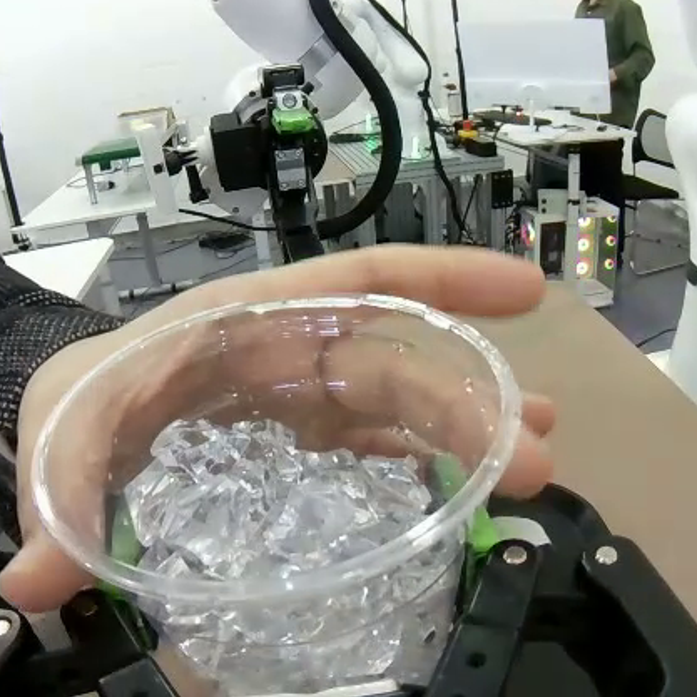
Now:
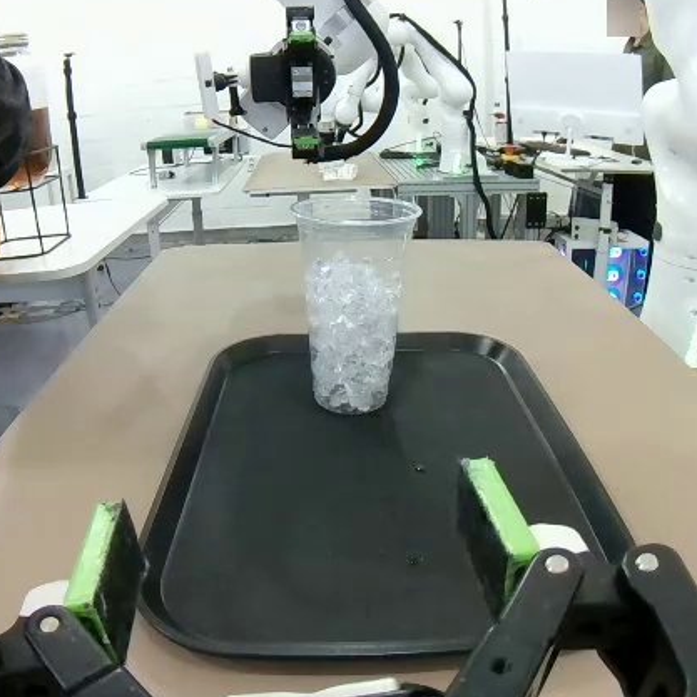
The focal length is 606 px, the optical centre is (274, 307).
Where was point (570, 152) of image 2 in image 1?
[533, 124]
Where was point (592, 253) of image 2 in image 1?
[562, 226]
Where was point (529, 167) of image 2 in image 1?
[490, 144]
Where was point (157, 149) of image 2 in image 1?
[94, 163]
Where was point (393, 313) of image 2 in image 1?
hidden
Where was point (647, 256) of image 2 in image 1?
[618, 223]
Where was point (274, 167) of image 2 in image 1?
hidden
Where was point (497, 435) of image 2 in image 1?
hidden
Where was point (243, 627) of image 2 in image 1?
out of view
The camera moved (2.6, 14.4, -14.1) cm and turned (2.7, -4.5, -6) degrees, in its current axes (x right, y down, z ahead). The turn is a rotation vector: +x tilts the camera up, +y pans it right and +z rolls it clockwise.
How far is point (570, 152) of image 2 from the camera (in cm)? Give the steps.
Same point in image 1: (533, 124)
Lens distortion: too large to triangulate
Depth ≈ 235.5 cm
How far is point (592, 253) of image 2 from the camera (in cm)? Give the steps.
Same point in image 1: (562, 226)
Lens distortion: too large to triangulate
Depth ≈ 243.6 cm
